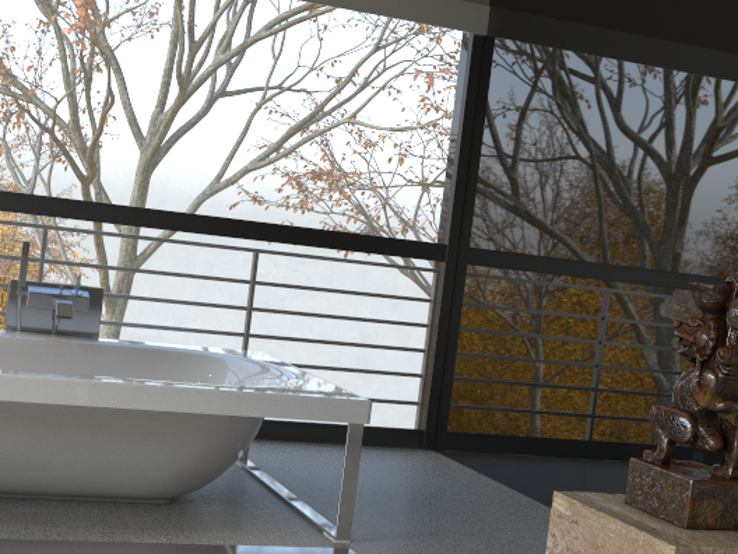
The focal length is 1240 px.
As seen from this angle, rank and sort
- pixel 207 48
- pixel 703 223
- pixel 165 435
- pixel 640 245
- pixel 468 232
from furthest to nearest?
pixel 207 48, pixel 468 232, pixel 640 245, pixel 703 223, pixel 165 435

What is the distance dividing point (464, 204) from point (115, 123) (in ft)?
7.57

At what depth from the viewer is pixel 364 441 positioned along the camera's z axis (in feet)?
21.0

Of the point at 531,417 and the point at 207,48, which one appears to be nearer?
the point at 531,417

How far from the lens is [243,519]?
4478 mm

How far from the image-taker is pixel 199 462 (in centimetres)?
443

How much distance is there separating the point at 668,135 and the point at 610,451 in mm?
1276

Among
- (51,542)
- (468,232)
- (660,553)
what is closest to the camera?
(660,553)

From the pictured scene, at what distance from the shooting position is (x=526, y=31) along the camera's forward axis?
6040 mm

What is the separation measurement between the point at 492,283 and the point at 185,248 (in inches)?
88.6

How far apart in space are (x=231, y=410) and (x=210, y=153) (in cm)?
385

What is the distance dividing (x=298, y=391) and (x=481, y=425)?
192cm

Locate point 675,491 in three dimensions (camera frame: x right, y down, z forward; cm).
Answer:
(45, 32, 185)

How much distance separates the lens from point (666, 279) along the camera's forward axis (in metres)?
4.79

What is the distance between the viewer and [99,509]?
4349mm

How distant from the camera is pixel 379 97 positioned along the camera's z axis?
331 inches

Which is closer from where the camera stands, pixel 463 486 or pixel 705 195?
pixel 705 195

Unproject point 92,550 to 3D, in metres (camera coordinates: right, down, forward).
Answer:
(-0.86, 0.85, 3.83)

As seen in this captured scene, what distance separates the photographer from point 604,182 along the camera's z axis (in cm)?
526

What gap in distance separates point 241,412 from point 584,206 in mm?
1987

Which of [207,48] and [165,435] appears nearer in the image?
[165,435]

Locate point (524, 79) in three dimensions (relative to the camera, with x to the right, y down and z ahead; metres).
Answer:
(0.75, -0.95, 6.00)

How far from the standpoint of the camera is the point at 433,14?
249 inches
